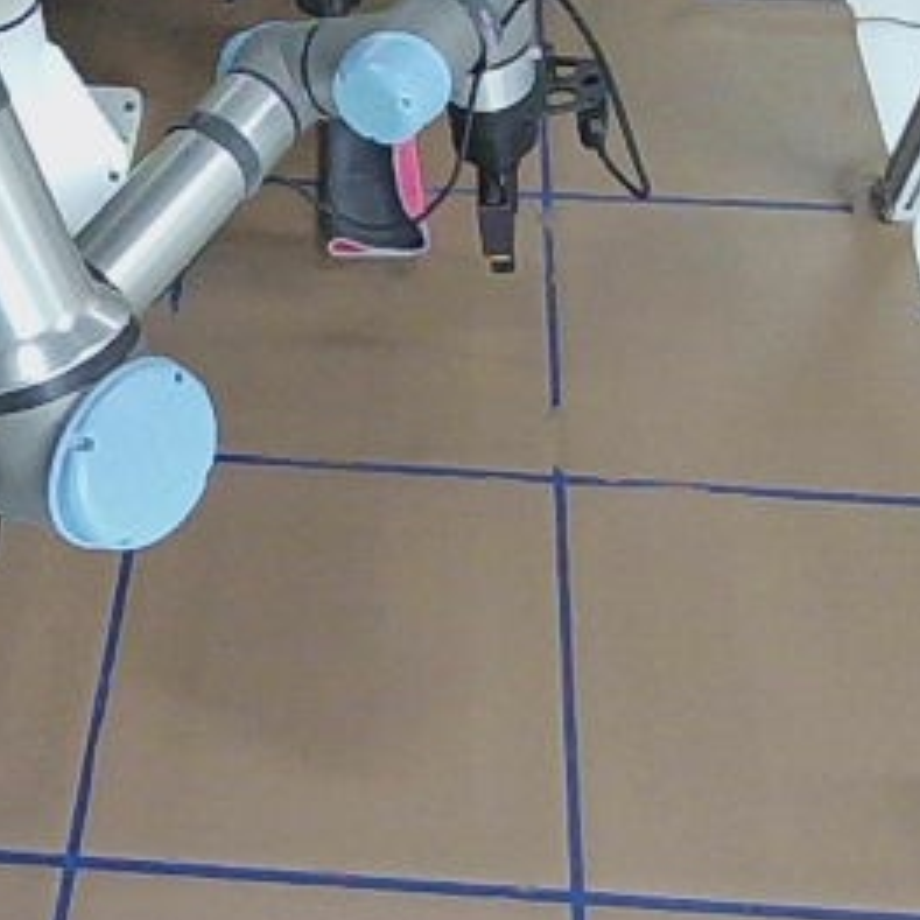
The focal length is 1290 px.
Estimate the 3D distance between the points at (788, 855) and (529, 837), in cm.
20.7
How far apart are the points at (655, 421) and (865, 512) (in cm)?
21.2
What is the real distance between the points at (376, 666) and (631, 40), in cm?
95.6
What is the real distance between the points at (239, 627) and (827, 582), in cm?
53.6
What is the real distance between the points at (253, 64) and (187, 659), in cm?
49.6
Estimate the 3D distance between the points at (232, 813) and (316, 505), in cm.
31.3
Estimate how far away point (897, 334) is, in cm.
134.9
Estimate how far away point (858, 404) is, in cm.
129.6
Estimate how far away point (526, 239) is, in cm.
142.8
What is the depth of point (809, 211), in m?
1.453
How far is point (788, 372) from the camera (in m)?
1.316
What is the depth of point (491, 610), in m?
1.156
